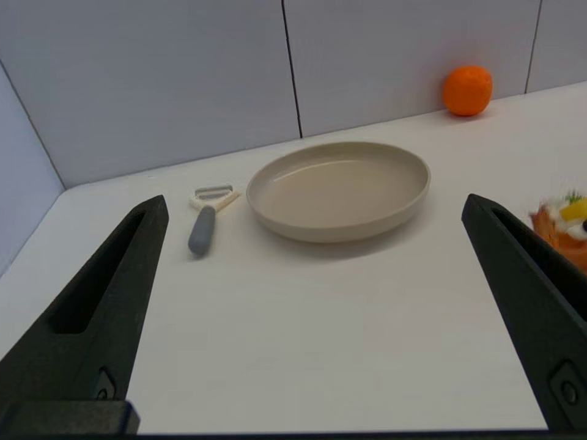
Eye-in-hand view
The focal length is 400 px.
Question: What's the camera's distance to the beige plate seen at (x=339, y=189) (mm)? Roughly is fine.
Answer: 491mm

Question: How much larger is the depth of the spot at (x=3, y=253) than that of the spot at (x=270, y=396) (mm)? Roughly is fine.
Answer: 197mm

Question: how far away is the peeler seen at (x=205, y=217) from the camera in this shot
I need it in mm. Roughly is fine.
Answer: 462mm

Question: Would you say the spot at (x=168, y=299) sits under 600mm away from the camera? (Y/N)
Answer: Y

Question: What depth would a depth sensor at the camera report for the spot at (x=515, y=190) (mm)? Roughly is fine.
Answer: 439mm

